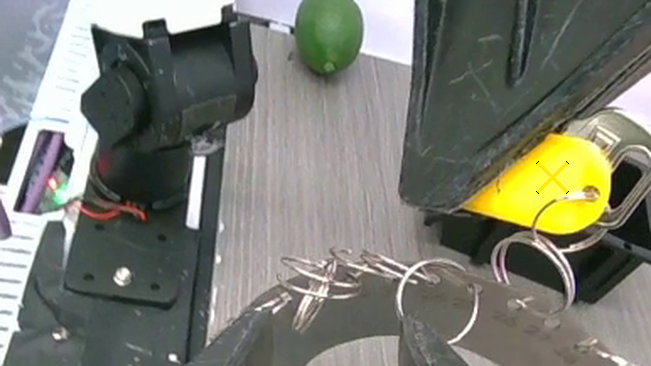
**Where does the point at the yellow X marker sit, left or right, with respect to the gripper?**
Measured against the claw, the point at the yellow X marker lies right.

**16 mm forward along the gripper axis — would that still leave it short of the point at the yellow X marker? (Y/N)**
Y

